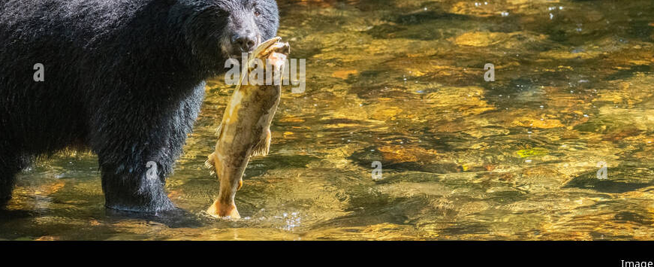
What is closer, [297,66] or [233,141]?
[233,141]

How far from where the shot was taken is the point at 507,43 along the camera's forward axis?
451 inches

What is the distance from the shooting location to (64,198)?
281 inches

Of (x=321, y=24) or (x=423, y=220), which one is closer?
(x=423, y=220)

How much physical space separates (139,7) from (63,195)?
1845 mm

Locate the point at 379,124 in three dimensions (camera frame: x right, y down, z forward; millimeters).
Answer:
(470, -81, 8705)

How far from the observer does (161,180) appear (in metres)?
6.42

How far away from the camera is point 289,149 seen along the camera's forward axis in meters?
8.05

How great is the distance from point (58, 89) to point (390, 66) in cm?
494

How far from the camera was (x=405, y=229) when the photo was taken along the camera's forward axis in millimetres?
6022

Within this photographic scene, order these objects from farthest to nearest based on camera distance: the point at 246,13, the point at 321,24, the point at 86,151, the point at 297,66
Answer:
the point at 321,24 → the point at 297,66 → the point at 86,151 → the point at 246,13

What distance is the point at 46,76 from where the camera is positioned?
636 centimetres

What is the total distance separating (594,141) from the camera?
799cm

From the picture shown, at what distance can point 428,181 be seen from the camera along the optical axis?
7160mm

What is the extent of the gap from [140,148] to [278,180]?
141 cm

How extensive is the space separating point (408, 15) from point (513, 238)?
743 cm

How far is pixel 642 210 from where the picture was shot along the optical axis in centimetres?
622

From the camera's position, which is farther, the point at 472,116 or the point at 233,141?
the point at 472,116

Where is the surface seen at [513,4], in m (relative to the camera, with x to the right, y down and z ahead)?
(2.53, -1.74, 13.23)

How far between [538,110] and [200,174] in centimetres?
326

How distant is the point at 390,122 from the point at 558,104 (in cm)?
161

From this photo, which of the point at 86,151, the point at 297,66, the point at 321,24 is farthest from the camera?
the point at 321,24

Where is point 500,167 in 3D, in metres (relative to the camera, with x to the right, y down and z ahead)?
(1.32, 0.26, 7.46)
